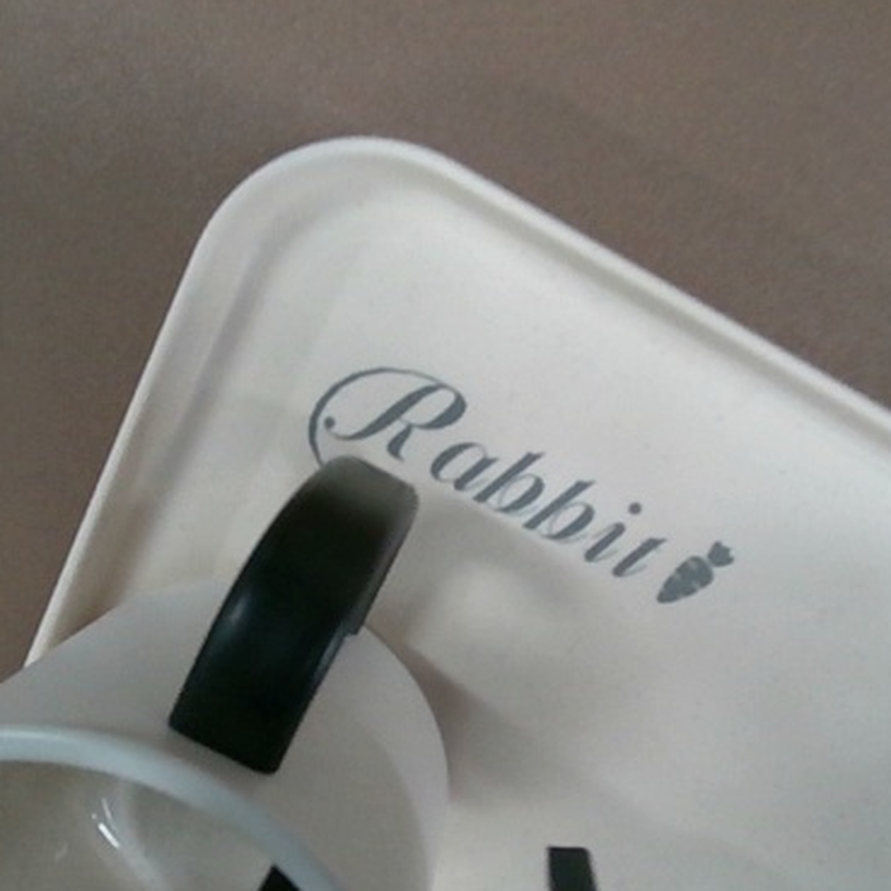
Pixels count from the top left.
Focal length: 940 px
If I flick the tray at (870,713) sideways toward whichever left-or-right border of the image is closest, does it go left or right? right
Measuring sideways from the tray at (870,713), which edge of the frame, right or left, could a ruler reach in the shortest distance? right
